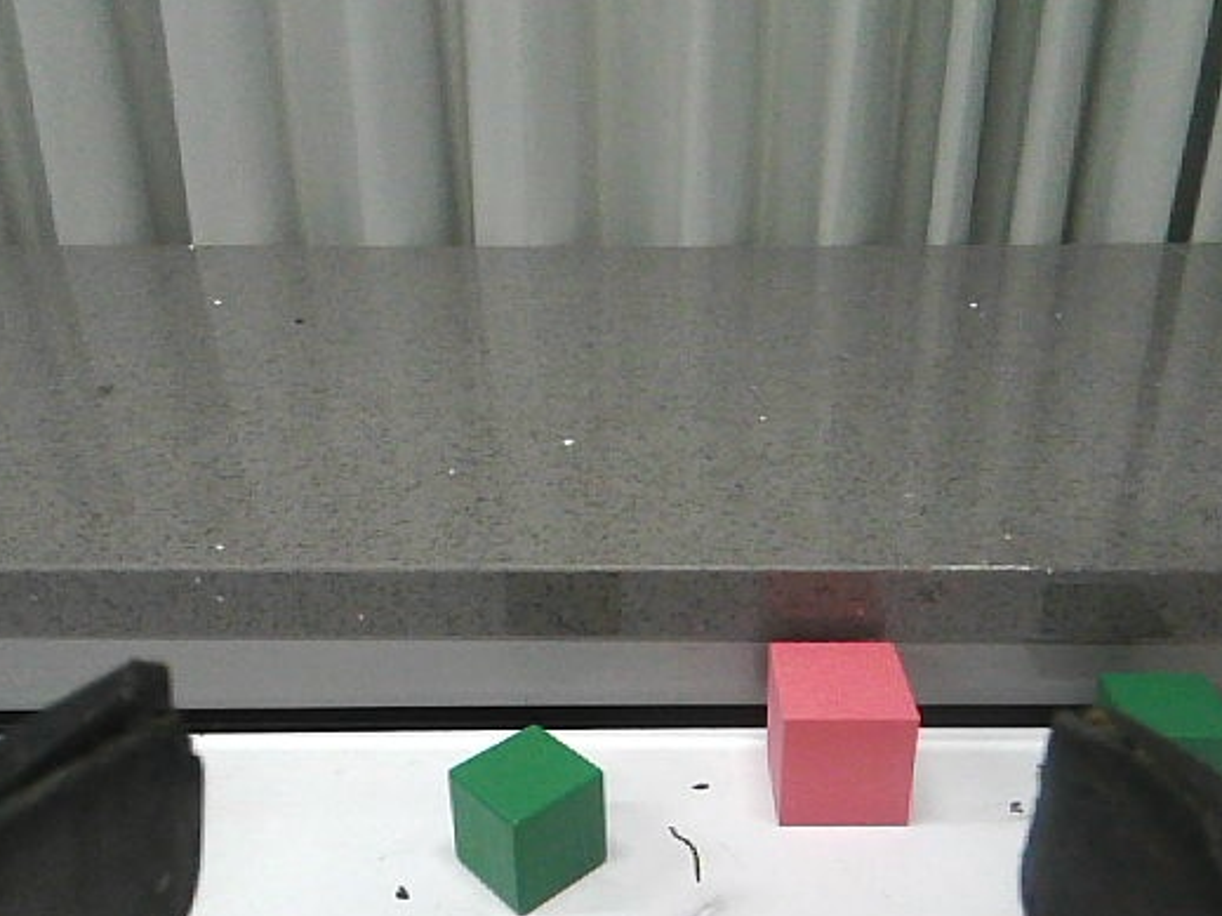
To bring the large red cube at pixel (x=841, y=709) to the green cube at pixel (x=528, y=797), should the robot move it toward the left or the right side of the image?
left
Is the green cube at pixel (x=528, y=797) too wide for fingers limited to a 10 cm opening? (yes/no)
no
